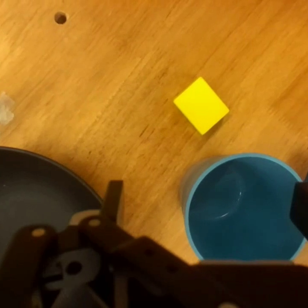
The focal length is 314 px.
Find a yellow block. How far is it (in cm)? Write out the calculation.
Pixel: (201, 105)
Edges: (186, 88), (217, 124)
Apparent size = √((217 − 186)² + (124 − 88)²) = 48 px
Physical size ≈ 3.5 cm
Distance from the camera = focal length × physical size / apparent size = 314 × 3.5 / 48 = 22.9 cm
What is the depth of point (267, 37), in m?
0.26
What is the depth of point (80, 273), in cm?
11.5
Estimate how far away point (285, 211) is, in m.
0.21
